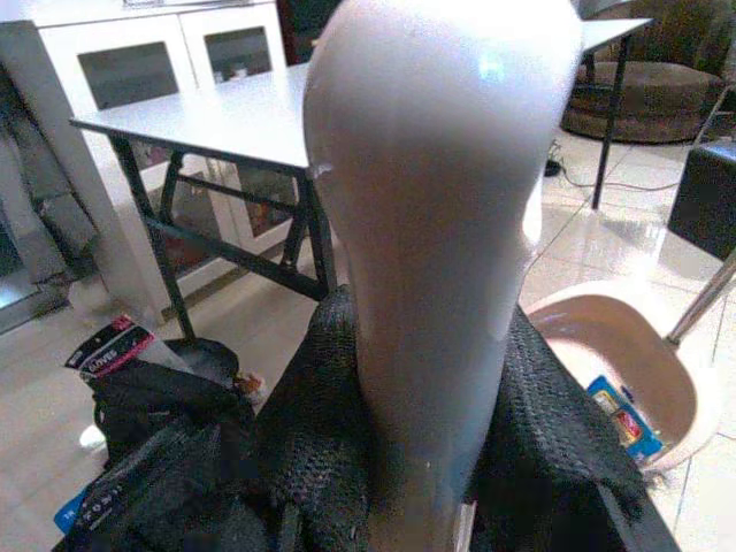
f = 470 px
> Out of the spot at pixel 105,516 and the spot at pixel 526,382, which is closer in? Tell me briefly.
the spot at pixel 526,382
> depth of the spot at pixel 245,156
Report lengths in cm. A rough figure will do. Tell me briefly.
Around 57 cm.
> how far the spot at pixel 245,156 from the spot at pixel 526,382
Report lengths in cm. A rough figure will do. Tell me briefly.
I'd say 56 cm.
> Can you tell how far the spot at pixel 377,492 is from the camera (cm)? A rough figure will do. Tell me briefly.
Around 7 cm.
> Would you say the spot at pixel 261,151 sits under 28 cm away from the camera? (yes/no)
no
